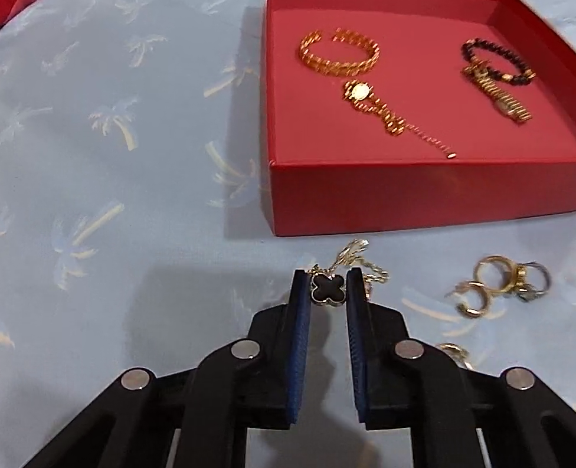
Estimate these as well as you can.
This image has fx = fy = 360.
<question>Next, the distance between the point at (64, 53) and the point at (374, 110). Use millimeters.</question>
<answer>~280 mm</answer>
<question>Next, the distance between the point at (252, 288) and the point at (372, 274). Use millimeters.</question>
<answer>~52 mm</answer>
<question>Next, the distance between the point at (144, 326) and the point at (91, 351). Use millimeters.</question>
<answer>~28 mm</answer>
